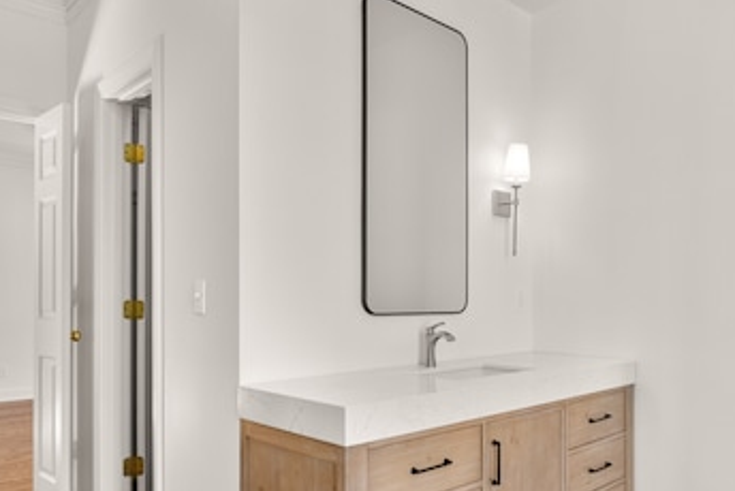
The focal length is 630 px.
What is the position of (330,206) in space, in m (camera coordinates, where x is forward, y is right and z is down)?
(2.40, -0.12, -0.14)

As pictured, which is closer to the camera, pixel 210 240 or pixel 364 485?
pixel 364 485

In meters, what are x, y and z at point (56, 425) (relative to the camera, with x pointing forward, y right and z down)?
(3.39, -1.52, 0.92)

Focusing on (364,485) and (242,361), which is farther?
(242,361)

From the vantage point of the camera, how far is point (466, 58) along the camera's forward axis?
296 centimetres

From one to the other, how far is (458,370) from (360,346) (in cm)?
42

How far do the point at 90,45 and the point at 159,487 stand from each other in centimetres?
223

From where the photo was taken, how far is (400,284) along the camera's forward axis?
2.60m

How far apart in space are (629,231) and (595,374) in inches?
28.3

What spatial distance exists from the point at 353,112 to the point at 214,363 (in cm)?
107

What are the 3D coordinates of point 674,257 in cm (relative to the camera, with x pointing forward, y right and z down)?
(257, 135, 5)

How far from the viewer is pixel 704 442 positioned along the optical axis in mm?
2407

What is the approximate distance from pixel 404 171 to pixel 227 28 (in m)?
0.82

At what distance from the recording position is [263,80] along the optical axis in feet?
7.45

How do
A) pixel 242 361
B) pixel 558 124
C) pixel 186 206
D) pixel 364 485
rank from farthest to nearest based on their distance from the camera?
pixel 558 124, pixel 186 206, pixel 242 361, pixel 364 485

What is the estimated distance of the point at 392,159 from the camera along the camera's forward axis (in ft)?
8.56

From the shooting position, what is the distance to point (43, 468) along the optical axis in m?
3.54

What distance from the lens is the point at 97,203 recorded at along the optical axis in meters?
3.30

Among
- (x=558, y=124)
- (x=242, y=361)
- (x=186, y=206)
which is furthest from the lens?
(x=558, y=124)

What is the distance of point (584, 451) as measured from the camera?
2.40 meters

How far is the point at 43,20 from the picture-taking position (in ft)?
12.7

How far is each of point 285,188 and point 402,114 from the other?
67 centimetres

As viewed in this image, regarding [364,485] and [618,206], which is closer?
[364,485]
